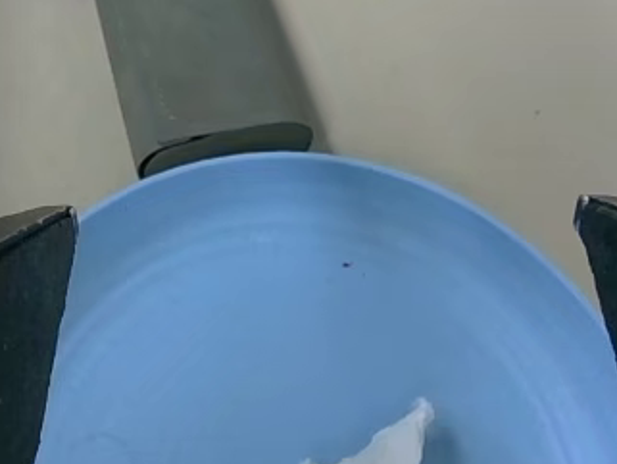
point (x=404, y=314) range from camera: 22.1 cm
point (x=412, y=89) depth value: 26.5 cm
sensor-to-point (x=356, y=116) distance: 25.7 cm
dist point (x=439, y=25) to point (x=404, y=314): 11.7 cm
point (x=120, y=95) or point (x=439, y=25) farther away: point (x=439, y=25)
